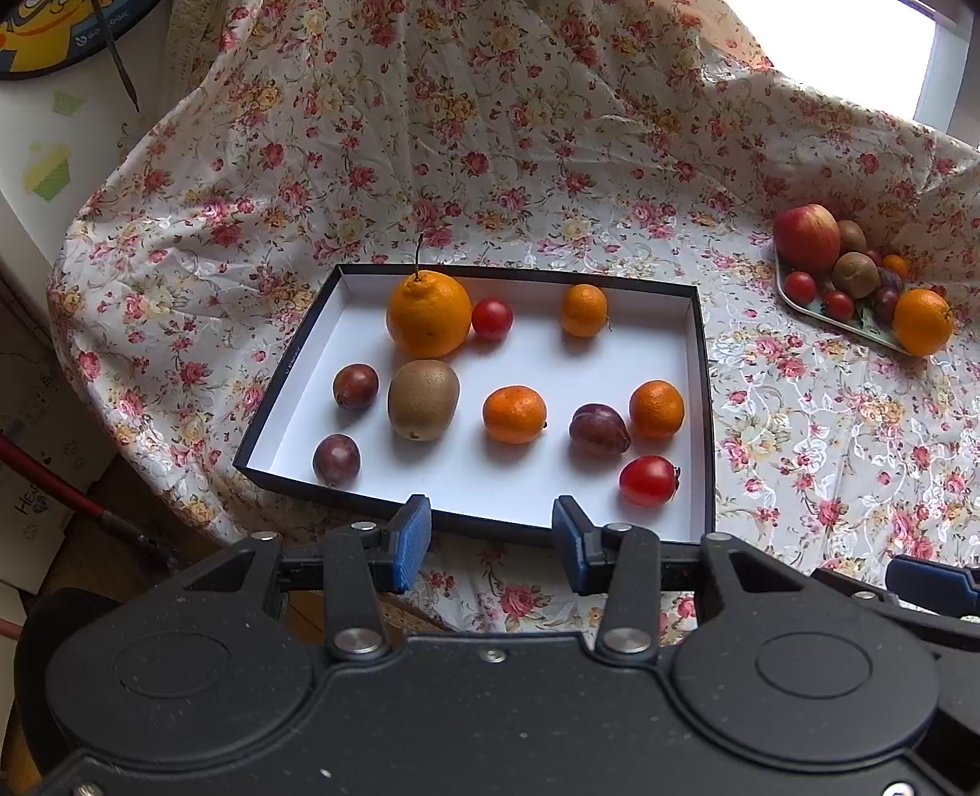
the kiwi grip opening (cm) = 5
the shallow black box at [551, 357] z-depth (cm) = 36
depth of the floral cloth (cm) = 43
distance from the small tray at [815, 305] to the shallow black box at [551, 357] (cm) = 29
distance the kiwi at [423, 399] to the black-walled white box at [694, 319] (cm) = 22
